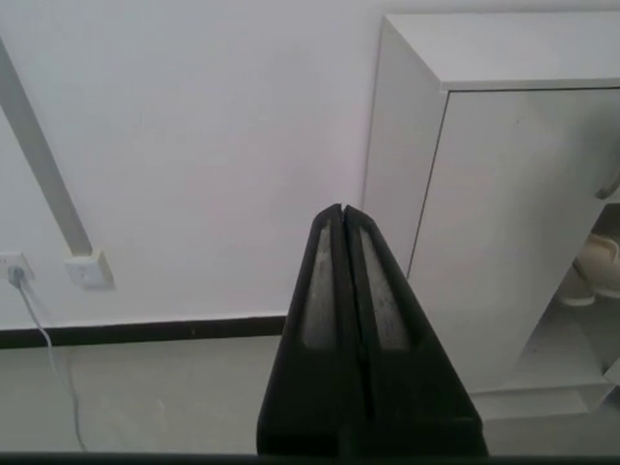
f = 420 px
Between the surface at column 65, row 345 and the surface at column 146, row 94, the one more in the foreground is the surface at column 146, row 94.
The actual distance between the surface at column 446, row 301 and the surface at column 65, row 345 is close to 101.5 centimetres.
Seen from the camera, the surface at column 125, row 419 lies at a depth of 102.0 centimetres.
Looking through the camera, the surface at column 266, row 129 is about 80.3 centimetres away.
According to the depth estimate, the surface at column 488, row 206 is 56.0 centimetres from the camera.
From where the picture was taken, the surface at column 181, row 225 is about 92.7 centimetres away.
